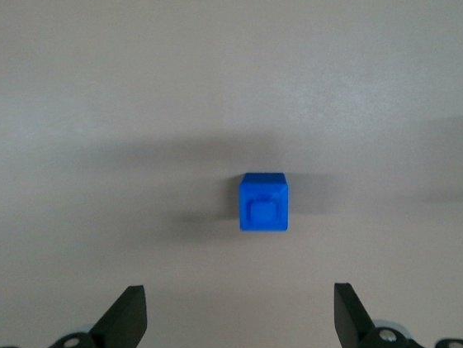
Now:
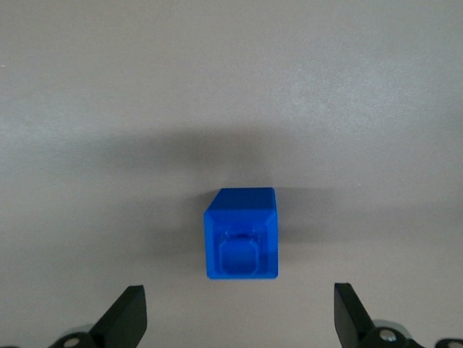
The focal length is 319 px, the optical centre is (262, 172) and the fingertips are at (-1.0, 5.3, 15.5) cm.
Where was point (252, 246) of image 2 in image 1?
[272, 206]
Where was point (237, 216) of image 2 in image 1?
[261, 187]
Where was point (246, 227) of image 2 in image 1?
[267, 194]
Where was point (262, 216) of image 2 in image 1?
[278, 187]
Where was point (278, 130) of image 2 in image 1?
[288, 131]
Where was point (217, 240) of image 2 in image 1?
[248, 202]
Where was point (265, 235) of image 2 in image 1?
[280, 200]
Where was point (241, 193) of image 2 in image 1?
[261, 175]
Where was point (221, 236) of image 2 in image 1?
[251, 200]
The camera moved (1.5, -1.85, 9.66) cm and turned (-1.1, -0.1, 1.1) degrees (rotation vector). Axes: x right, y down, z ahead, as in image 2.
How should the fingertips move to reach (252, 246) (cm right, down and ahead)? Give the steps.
In image 1: (272, 206)
Lens distortion: small
Corrected for the turn = (272, 206) rotated by (1.1, 0.1, -1.1) degrees = (273, 200)
Parallax in y = 200 − 246 = -46 px
Pixels from centre = 200 − 172 = 28 px
Depth = (focal length × move down − pixels from centre × move ahead) ÷ parallax = (319 × (-1.85) − 28 × 9.66) ÷ (-46) = (-590.15 − 270.48) ÷ (-46) = -860.63 ÷ (-46) = 18.7 cm
Right of the camera = (x − centre x) × depth ÷ focal length = (252 − 262) × 18.7 ÷ 319 = -0.6 cm
Down from the camera = (y − centre y) × depth ÷ focal length = (246 − 172) × 18.7 ÷ 319 = 4.3 cm
Offset = (right, down, depth) − fingertips = (-0.6, 4.3, 18.7) − (-1.0, 5.3, 15.5) = (0.4, -1.0, 3.2) cm
Between the fingers? no
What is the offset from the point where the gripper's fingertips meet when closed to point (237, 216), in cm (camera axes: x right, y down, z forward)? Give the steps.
In image 1: (261, 187)
Lens distortion: small
Corrected for the turn = (261, 187) rotated by (1.1, 0.1, -1.1) degrees = (262, 181)
Parallax in y = 181 − 216 = -35 px
Pixels from centre = 181 − 172 = 9 px
Depth = (focal length × move down − pixels from centre × move ahead) ÷ parallax = (319 × (-1.85) − 9 × 9.66) ÷ (-35) = (-590.15 − 86.94) ÷ (-35) = -677.09 ÷ (-35) = 19.3 cm
Right of the camera = (x − centre x) × depth ÷ focal length = (237 − 262) × 19.3 ÷ 319 = -1.5 cm
Down from the camera = (y − centre y) × depth ÷ focal length = (216 − 172) × 19.3 ÷ 319 = 2.7 cm
Offset = (right, down, depth) − fingertips = (-1.5, 2.7, 19.3) − (-1.0, 5.3, 15.5) = (-0.5, -2.6, 3.8) cm
Between the fingers? no
